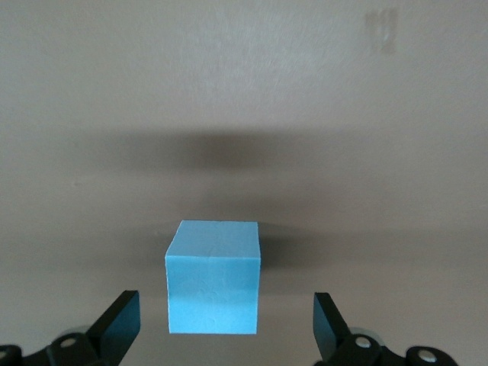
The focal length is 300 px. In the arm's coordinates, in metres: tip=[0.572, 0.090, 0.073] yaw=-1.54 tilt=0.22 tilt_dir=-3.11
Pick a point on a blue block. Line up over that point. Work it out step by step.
Blue block: at (212, 258)
Spot straight below the gripper: (230, 269)
Gap right in the image ≈ -0.011 m
Gap up in the image ≈ 0.007 m
Image right, in the arm's axes = (cos(yaw), sin(yaw)) = (cos(-1.54), sin(-1.54)) = (0.031, -1.000)
Image up, in the arm's axes = (-sin(yaw), cos(yaw)) = (1.000, 0.031)
Move = gap right · image right + gap up · image up = -0.011 · (0.031, -1.000) + 0.007 · (1.000, 0.031) = (0.007, 0.011) m
Goal = tip + move = (0.572, 0.090) + (0.007, 0.011) = (0.579, 0.101) m
Length of the move = √(0.007² + 0.011²) = 0.013 m
Lined up before the move (within 0.02 m)? 0.013 < 0.02, so yes
